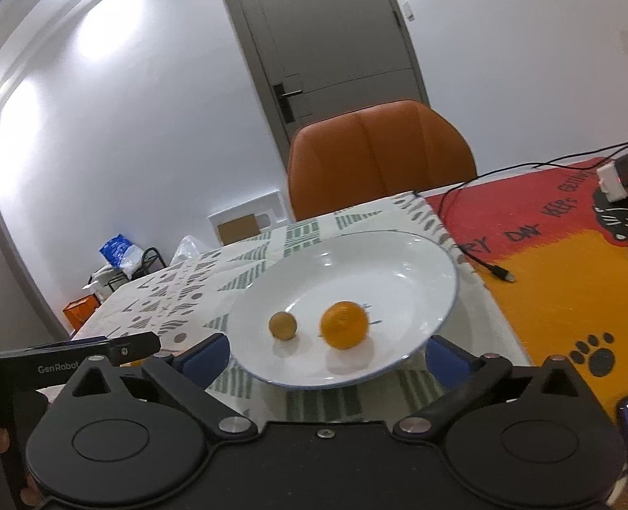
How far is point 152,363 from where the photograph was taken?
7.8 centimetres

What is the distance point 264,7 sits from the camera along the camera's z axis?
1.269 metres

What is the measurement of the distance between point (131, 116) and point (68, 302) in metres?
1.784

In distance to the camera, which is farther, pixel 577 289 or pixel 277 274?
pixel 277 274

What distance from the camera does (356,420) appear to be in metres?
0.186

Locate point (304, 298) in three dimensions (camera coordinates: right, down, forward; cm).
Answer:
(-1.0, 4.5, 32.3)

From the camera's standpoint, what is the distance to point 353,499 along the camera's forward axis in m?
0.037

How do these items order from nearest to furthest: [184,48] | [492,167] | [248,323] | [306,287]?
[248,323], [306,287], [492,167], [184,48]

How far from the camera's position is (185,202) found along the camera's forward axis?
1768 millimetres

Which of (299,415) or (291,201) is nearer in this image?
(299,415)

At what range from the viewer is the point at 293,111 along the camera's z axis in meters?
1.548

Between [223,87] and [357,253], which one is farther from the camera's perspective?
[223,87]

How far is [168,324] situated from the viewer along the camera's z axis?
1.197 ft

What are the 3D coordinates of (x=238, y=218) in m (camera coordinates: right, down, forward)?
(-0.444, -0.217, 1.770)

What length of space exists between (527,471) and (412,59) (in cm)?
183.4

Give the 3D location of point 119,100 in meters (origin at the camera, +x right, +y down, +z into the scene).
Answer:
(-1.225, -0.968, 1.457)

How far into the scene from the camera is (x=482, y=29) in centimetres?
71.2

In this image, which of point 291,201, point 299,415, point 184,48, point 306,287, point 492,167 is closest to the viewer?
point 299,415

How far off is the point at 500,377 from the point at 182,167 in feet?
6.227

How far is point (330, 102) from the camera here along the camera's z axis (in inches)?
59.95

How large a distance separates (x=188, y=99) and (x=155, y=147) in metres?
0.353

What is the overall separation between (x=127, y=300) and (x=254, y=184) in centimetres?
130.4

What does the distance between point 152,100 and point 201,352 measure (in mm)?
1916
